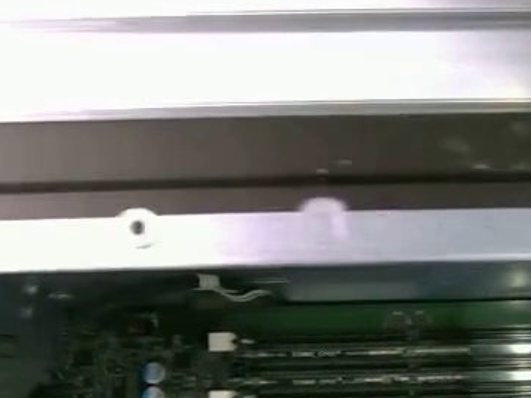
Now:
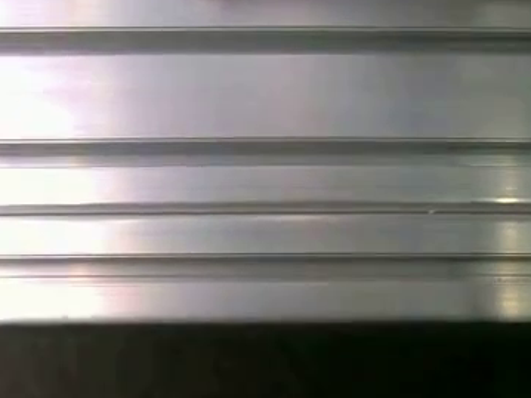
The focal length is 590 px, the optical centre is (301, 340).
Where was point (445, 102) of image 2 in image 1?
out of view
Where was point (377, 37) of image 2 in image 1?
[501, 17]
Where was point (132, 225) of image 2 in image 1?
hidden
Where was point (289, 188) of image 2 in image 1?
hidden
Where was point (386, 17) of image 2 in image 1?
[508, 0]
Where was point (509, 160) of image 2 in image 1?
out of view
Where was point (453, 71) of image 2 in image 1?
out of view
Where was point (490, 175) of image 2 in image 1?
out of view
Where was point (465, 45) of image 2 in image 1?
out of view
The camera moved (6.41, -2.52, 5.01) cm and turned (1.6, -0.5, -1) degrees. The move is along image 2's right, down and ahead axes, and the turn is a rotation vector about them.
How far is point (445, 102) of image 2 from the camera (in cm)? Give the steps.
Same point in image 1: out of view, so can't triangulate
Depth by eye ≈ 20.2 cm
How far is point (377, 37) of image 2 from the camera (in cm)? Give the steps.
Same point in image 1: (501, 17)
Lens distortion: small
Without the rotation = (501, 17) rotated by (-1.6, 0.5, 1) degrees = (509, 41)
Parallax in x = 509 - 377 = 132 px
Pixels from centre = 509 - 301 = 208 px
Depth = (focal length * move right - pixels from centre * move ahead) / parallax = (590 * 6.41 - 208 * 5.01) / 132 = (3781.9 - 1042.08) / 132 = 2739.82 / 132 = 20.8 cm
